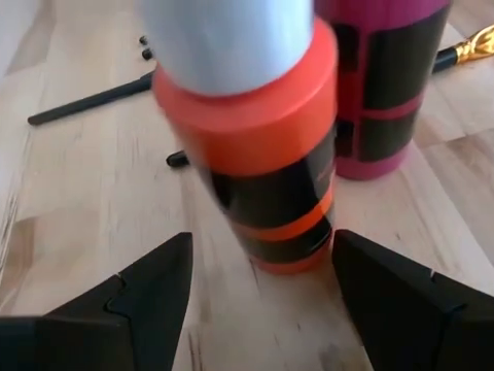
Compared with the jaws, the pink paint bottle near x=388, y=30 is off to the right.
